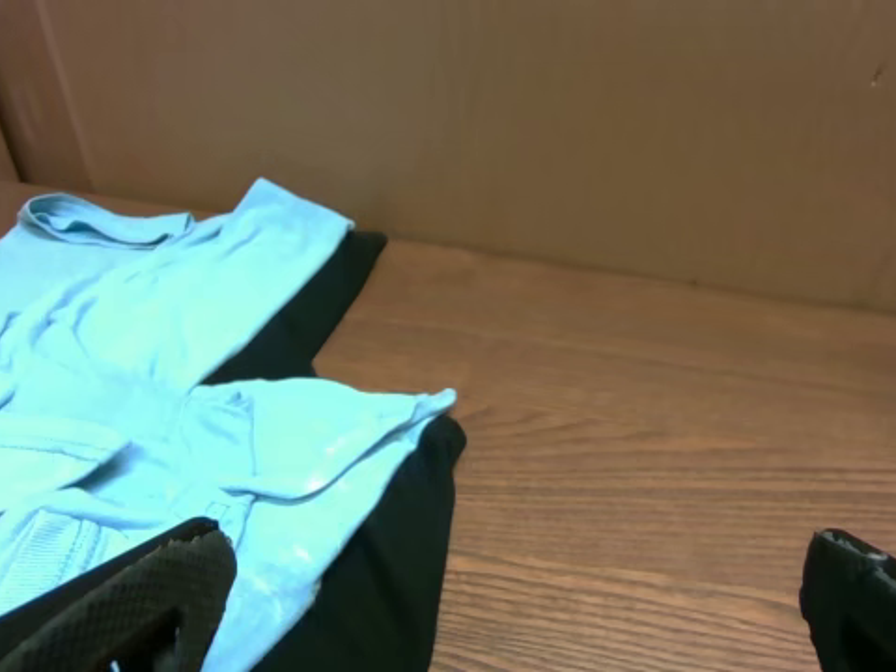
Query: How far left/right must the TCP travel to sit in line with the light-blue garment at [88, 353]? Use cm. No need to be exact.
Result: left: 26 cm
Query: How far does the hand have to reach forward to get level with the light-blue garment at [88, 353]? Use cm. No need to be exact.
Result: around 25 cm
